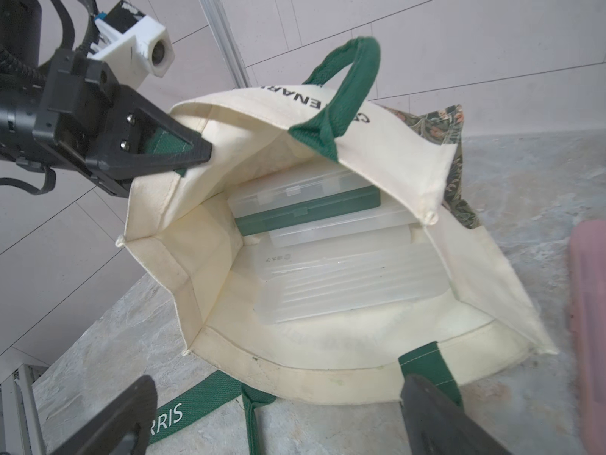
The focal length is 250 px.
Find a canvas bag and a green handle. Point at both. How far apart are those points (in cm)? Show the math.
Canvas bag: pixel (325, 359), depth ≈ 27.5 cm
Green handle: pixel (325, 127), depth ≈ 14.5 cm
Offset across the image ≈ 18.2 cm
Depth offset = 27.5 − 14.5 = 13.0 cm
Distance = √(offset across the image² + depth offset²) = √(18.2² + 13.0²) = 22.4 cm
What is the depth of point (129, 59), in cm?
22.3
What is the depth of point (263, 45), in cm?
58.6
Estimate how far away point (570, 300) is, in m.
0.23
